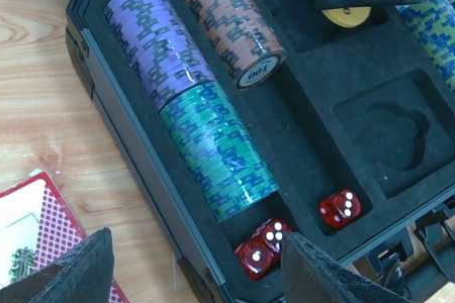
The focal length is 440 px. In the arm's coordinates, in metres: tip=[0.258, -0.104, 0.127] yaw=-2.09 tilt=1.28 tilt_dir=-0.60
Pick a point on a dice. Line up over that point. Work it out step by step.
Dice: at (340, 208)
Where the gripper would land: (143, 290)
Gap right in the picture ~ 0.105 m
Gap up in the picture ~ 0.045 m
Picture right, in the arm's axes = (cos(yaw), sin(yaw)) = (cos(-2.09), sin(-2.09)) = (-0.496, -0.868)
Picture up, in the arm's axes = (-sin(yaw), cos(yaw)) = (0.868, -0.496)
Move = gap right * picture right + gap up * picture up = 0.105 * (-0.496, -0.868) + 0.045 * (0.868, -0.496) = (-0.013, -0.113) m
Goal = tip + move = (0.258, -0.104) + (-0.013, -0.113) = (0.245, -0.217) m
Length of the move = sqrt((-0.013)**2 + (-0.113)**2) = 0.114 m
Lined up before moving (within 0.02 m)? 0.114 >= 0.02, so no
